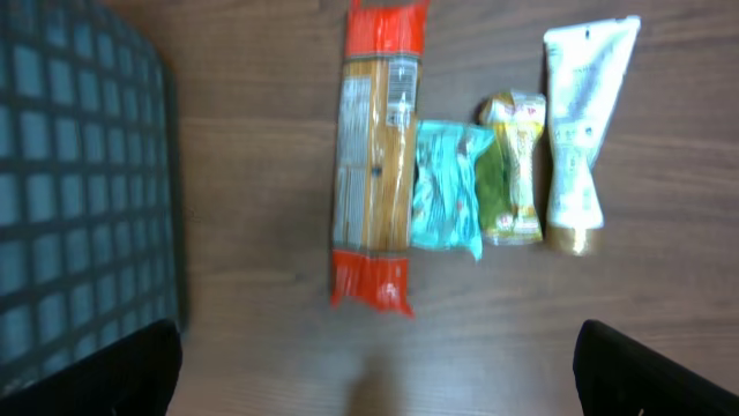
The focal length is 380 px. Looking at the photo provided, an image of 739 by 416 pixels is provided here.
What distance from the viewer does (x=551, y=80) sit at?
35.4 centimetres

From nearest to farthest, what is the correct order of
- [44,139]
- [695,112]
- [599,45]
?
[44,139], [599,45], [695,112]

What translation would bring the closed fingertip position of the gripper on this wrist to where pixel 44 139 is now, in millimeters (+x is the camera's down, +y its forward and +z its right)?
(-75, 125, -193)

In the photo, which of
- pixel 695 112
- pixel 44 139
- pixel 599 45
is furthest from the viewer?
pixel 695 112

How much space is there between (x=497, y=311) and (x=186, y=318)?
1.106ft

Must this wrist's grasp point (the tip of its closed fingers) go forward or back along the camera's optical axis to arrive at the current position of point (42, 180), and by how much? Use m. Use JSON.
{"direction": "forward", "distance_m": 0.123}

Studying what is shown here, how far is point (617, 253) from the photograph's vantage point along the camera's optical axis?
0.38m

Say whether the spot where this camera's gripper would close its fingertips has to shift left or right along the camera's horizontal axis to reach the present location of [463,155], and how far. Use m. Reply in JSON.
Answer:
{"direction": "right", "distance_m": 0.084}

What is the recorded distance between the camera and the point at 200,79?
39.6 cm

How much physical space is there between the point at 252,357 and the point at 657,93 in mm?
501

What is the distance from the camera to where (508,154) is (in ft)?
1.08

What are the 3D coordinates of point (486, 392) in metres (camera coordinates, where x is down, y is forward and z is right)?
(0.196, 0.399, 0.123)

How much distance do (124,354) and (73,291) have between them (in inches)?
8.50

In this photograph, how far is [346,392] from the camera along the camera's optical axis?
0.41m

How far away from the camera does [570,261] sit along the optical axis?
38.2cm

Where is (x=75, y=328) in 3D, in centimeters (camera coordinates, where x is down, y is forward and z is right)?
(7.7, 24.0, -19.1)

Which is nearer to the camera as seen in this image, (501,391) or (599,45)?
(599,45)

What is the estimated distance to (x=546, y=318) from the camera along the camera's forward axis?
1.275ft

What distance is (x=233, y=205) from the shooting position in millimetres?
403

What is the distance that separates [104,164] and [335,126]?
20.4 cm

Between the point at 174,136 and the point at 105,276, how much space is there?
172mm

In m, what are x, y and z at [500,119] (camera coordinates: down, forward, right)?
(-0.079, 0.331, 0.114)

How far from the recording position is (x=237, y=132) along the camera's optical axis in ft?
1.30

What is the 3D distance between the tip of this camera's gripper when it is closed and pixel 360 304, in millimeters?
313

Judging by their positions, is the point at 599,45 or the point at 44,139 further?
the point at 599,45

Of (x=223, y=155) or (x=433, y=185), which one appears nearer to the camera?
(x=433, y=185)

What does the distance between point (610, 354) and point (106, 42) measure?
355mm
